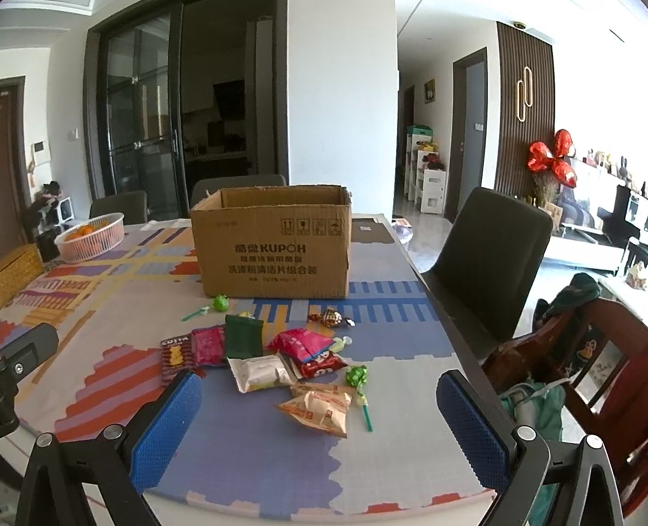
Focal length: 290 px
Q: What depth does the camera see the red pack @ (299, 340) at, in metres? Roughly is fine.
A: The camera is 0.31 metres from the red pack @ (299, 340).
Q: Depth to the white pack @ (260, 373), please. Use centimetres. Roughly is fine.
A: Looks like 27 centimetres.
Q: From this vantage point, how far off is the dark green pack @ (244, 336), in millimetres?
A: 337 millimetres or so.
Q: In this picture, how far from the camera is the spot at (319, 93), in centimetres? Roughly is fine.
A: Close to 136 centimetres.
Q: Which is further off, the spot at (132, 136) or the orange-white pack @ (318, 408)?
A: I think the spot at (132, 136).
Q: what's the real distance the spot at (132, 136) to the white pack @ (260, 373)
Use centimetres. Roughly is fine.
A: My estimate is 210 centimetres.
